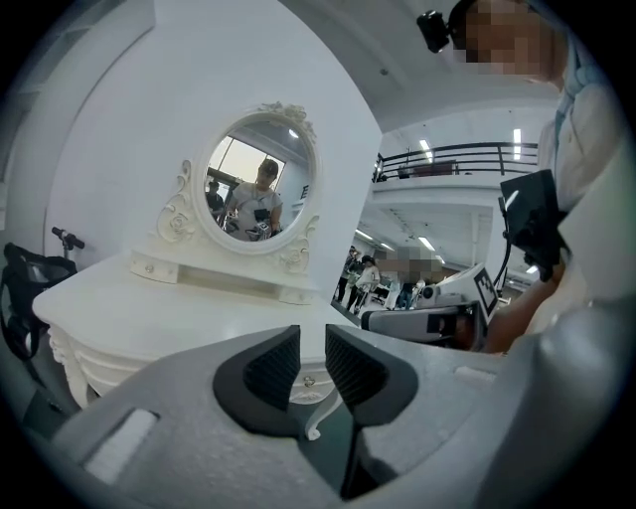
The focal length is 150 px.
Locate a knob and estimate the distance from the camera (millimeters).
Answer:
(309, 381), 347 millimeters

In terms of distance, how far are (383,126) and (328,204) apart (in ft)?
14.92

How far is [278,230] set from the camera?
2.208 feet

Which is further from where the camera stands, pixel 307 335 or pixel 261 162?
pixel 261 162

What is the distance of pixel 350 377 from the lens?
0.08 meters

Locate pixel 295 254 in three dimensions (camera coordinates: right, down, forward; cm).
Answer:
(-9.4, 0.9, 71.5)

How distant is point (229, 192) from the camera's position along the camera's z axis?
54.4 centimetres

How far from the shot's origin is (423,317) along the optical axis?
0.12 meters

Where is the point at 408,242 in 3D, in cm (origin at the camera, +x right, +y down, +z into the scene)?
(336.5, -36.0, 487.6)

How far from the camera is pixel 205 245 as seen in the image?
19.79 inches

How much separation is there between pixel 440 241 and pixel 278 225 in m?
5.63

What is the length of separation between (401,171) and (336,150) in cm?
354.2

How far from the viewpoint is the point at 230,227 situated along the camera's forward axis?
22.29 inches

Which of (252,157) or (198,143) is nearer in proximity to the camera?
(198,143)

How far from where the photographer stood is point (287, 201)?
679 millimetres

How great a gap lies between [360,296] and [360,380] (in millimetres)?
3216

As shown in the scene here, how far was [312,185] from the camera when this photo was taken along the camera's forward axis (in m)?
0.70

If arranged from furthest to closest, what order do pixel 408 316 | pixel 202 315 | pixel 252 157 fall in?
pixel 252 157 > pixel 202 315 > pixel 408 316
